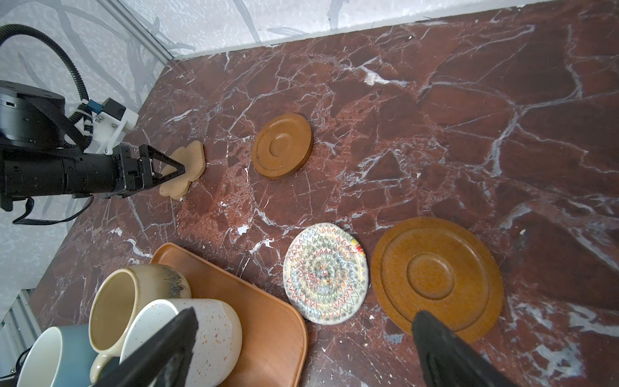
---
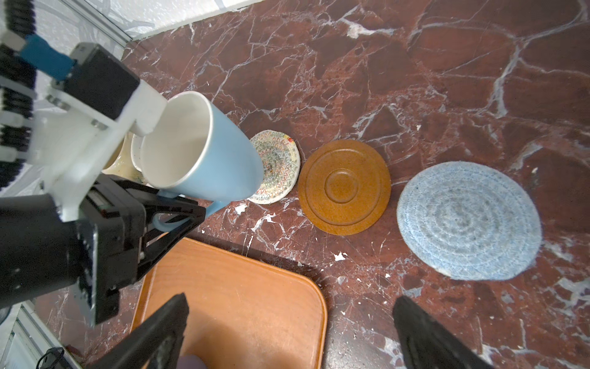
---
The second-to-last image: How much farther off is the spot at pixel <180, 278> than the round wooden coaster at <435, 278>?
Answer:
9.1 cm
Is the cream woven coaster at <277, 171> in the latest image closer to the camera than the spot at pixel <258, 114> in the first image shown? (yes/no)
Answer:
yes
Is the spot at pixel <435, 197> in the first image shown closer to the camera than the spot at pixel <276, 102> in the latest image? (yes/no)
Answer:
yes
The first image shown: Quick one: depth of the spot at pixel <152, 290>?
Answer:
26.3 cm
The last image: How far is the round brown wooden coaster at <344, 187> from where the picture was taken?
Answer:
25.1 cm
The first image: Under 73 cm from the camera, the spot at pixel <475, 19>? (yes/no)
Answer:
yes
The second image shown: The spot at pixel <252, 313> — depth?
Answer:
26.9 cm
